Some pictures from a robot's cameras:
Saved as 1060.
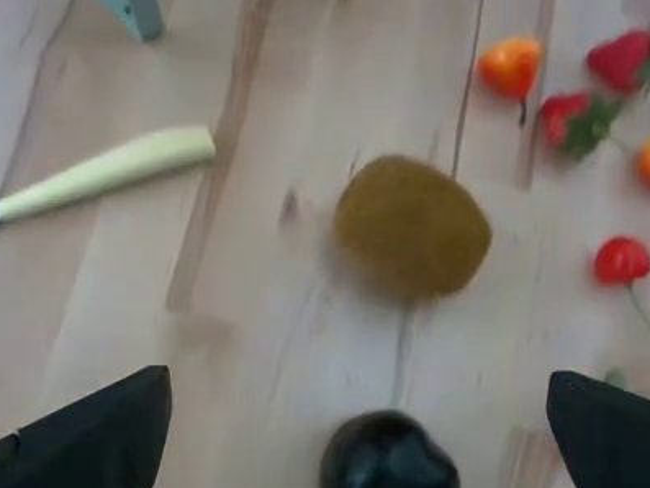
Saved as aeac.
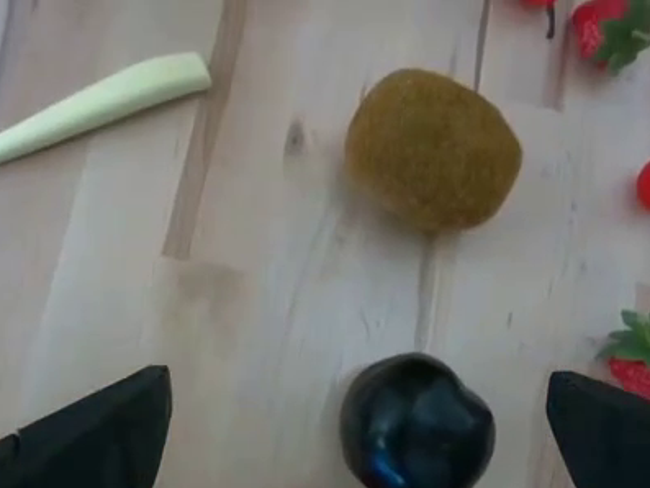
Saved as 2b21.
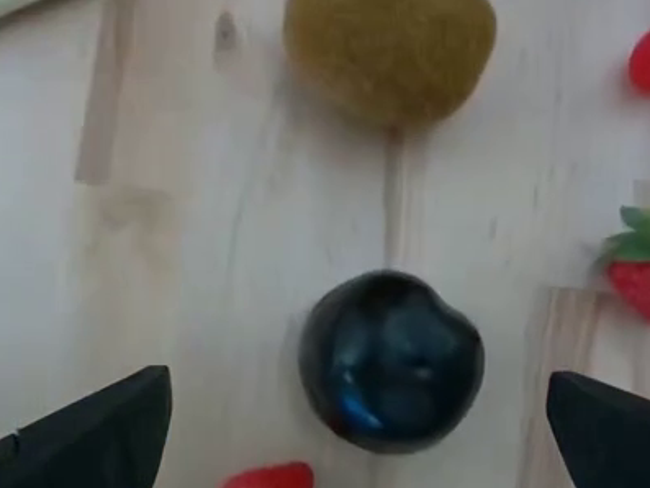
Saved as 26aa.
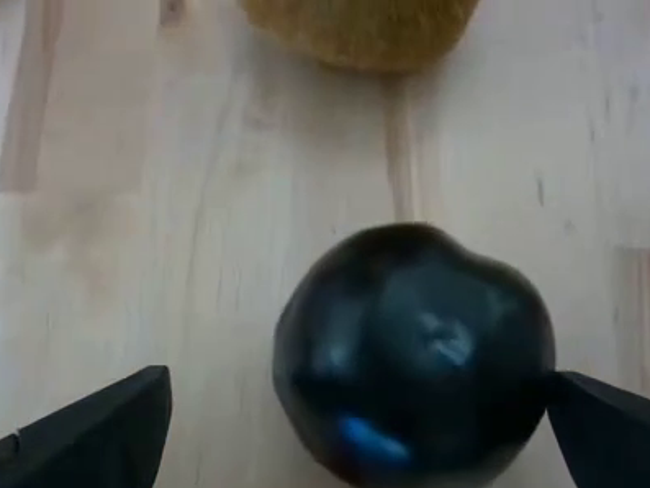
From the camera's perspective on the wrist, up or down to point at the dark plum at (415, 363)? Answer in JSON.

{"result": "up"}

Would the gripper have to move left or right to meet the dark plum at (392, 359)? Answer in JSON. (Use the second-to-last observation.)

{"result": "right"}

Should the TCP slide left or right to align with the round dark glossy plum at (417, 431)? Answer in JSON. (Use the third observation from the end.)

{"result": "right"}

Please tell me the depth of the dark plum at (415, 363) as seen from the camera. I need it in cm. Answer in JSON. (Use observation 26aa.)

{"result_cm": 8.7}

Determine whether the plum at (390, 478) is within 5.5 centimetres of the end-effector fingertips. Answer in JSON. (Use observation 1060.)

{"result": false}

